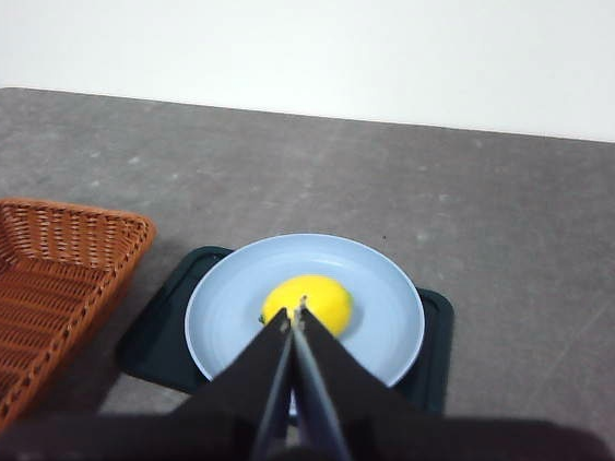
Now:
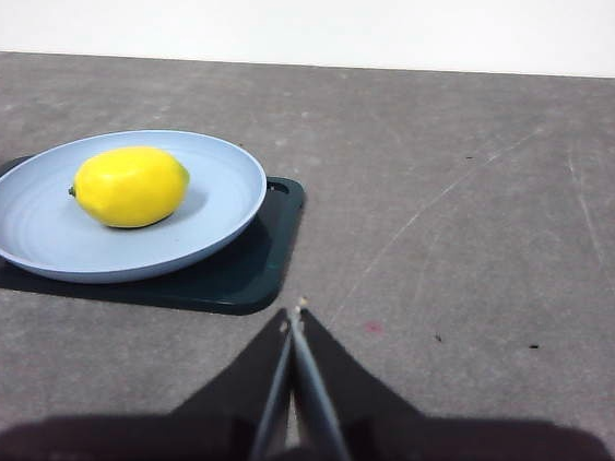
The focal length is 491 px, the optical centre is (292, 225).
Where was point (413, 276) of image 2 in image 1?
hidden
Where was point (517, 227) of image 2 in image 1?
out of view
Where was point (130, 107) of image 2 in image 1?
[278, 181]
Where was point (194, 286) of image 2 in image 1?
hidden
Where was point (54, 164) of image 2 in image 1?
[233, 269]
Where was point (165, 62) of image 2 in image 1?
[302, 120]
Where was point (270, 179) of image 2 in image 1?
[419, 291]
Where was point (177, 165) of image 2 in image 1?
[343, 291]
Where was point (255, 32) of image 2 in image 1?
[390, 94]
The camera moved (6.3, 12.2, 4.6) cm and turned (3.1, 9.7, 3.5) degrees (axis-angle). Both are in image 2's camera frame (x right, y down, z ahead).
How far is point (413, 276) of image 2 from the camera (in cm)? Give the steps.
Match in image 1: hidden, so can't triangulate
Depth: about 32.9 cm
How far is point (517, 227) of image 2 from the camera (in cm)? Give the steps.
Match in image 1: out of view, so can't triangulate
Depth: about 37.9 cm
